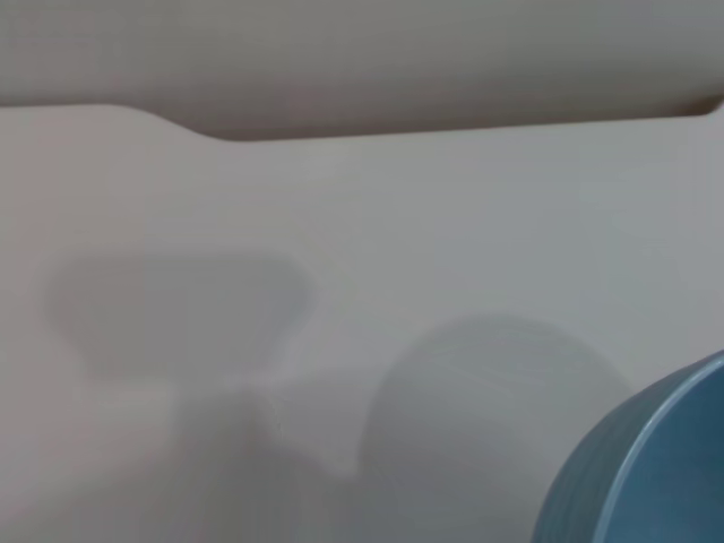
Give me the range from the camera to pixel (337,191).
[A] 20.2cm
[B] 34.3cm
[B] 34.3cm
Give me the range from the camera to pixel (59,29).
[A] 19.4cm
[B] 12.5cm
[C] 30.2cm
[C] 30.2cm
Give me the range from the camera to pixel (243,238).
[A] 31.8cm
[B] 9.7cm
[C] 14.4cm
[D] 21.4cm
[A] 31.8cm
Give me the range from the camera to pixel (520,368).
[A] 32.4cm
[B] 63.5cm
[A] 32.4cm
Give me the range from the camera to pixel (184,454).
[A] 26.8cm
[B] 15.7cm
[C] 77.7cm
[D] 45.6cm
[A] 26.8cm
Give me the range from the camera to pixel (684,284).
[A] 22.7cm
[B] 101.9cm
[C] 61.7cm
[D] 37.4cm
[D] 37.4cm
